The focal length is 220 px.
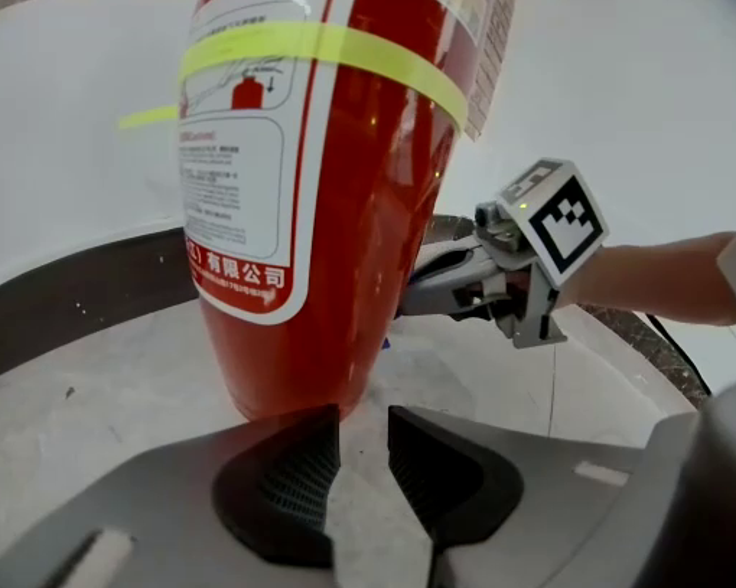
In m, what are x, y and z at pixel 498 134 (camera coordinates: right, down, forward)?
(0.468, -0.570, 0.618)

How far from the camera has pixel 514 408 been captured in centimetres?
21.1

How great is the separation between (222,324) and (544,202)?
0.197 meters

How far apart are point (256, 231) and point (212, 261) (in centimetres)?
2.5

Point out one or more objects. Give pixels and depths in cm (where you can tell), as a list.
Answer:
- white printed label [240,183]: 5.3 cm
- yellow band [321,54]

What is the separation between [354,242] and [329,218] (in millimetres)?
13

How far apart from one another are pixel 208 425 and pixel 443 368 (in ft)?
0.792

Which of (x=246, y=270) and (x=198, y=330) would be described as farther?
(x=198, y=330)

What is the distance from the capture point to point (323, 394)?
0.387 feet

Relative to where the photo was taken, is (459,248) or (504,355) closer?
(459,248)

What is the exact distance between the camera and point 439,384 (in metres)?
0.222

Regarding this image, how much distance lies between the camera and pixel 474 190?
70.8 centimetres

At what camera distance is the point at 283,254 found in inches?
2.56

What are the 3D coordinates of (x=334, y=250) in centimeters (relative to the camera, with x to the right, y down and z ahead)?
(-1.1, -1.5, 7.1)

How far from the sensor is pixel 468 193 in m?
0.693

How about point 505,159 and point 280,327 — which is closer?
point 280,327

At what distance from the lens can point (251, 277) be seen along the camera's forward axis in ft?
0.226

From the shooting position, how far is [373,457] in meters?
0.145
